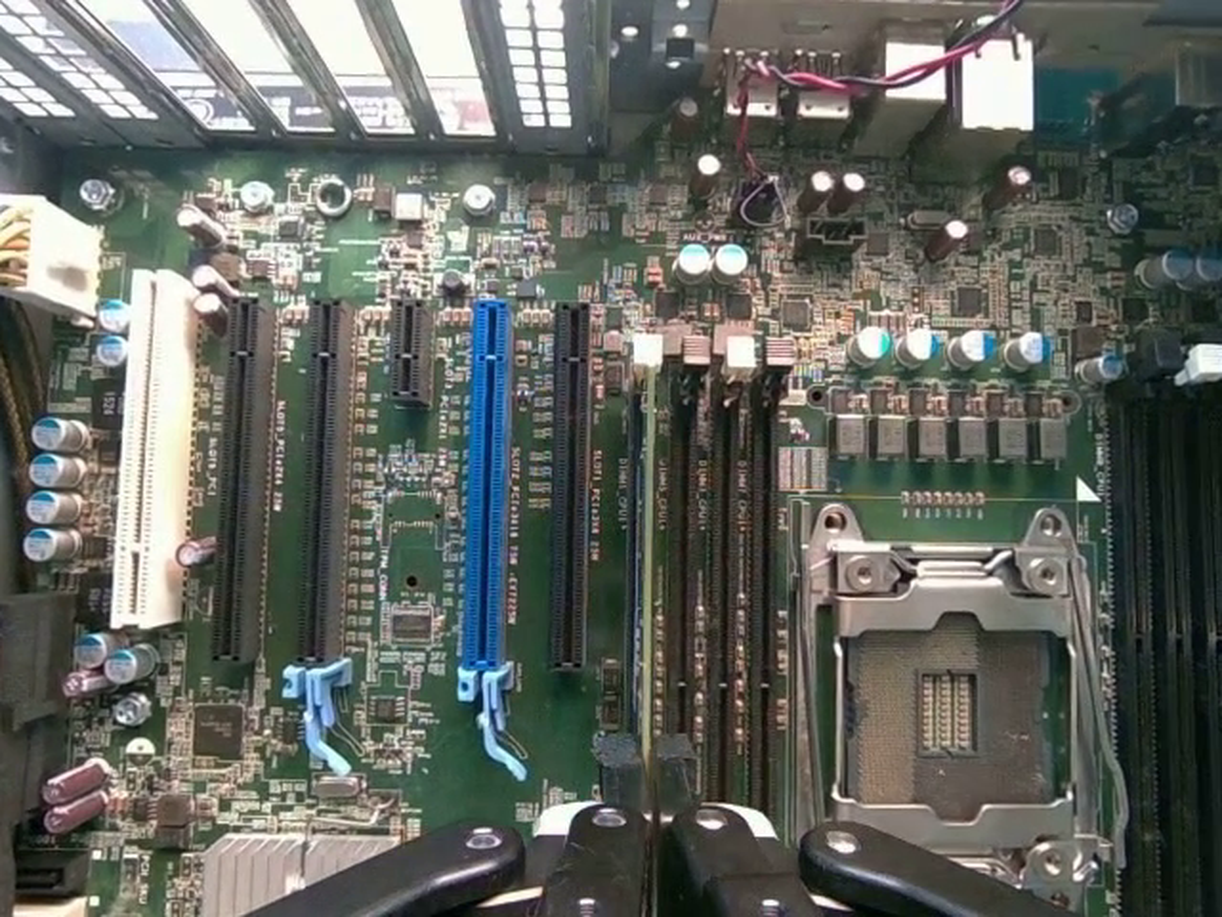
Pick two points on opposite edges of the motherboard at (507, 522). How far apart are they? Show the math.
Physical span ≈ 26.9 cm
Endpoints: (71, 522), (1110, 522)
Span in pixels = 1110 - 71 = 1039 px
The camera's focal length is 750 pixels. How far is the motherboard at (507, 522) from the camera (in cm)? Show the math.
Depth = focal length × physical span / span in pixels = 750 × 26.9 / 1039 = 19.4 cm
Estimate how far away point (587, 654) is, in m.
0.191
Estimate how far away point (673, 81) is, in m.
0.191
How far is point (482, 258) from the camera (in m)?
0.198
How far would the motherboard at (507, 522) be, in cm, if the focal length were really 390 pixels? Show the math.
Depth = focal length × physical span / span in pixels = 390 × 26.9 / 1039 = 10.1 cm
